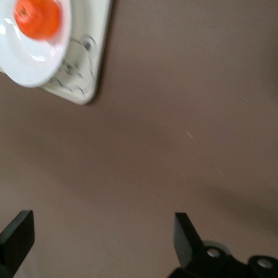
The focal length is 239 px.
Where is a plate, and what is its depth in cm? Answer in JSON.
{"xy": [21, 68], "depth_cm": 46.4}
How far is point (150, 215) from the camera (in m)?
0.399
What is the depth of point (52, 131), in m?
0.488
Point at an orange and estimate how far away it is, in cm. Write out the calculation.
Location: (37, 14)
Edge pixels: (13, 15), (61, 15)
Span in the image = 61 − 13 = 48 px
True span ≈ 7.8 cm
Distance from the camera = focal length × true span / span in the image = 239 × 7.8 / 48 = 38.8 cm
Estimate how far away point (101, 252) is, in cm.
48.4
